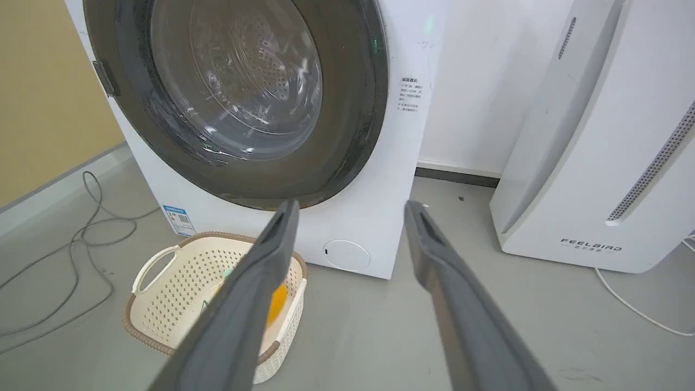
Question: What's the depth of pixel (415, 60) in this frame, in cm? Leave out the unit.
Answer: 34.3

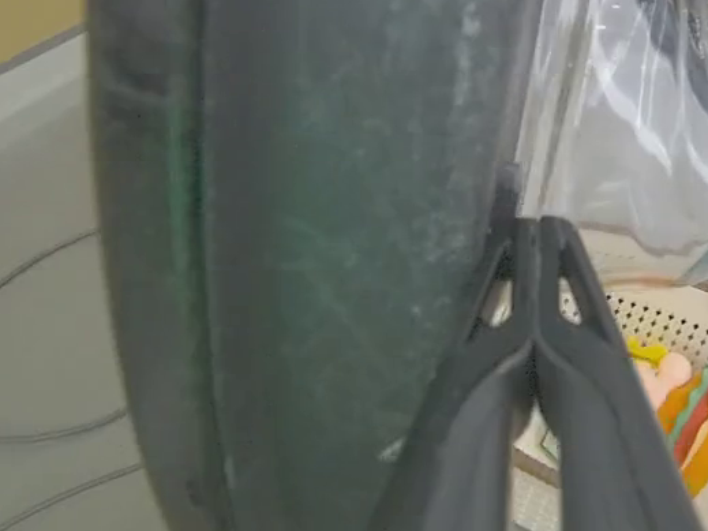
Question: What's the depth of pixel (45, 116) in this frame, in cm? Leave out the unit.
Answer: 99.2

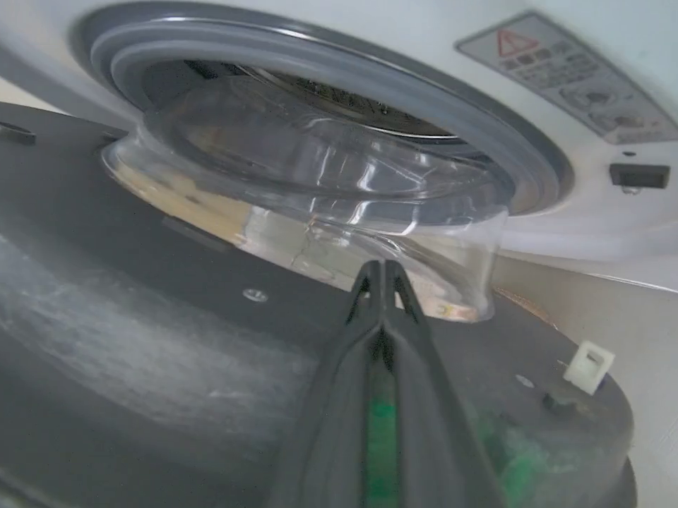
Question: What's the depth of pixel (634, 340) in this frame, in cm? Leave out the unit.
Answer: 47.3

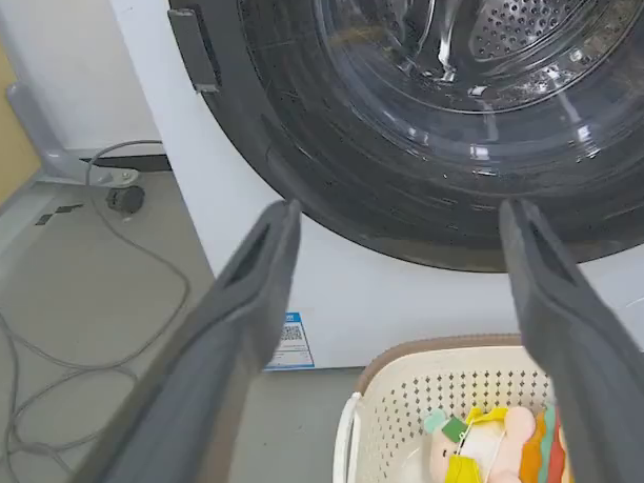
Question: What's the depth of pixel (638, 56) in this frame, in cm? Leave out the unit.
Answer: 38.5

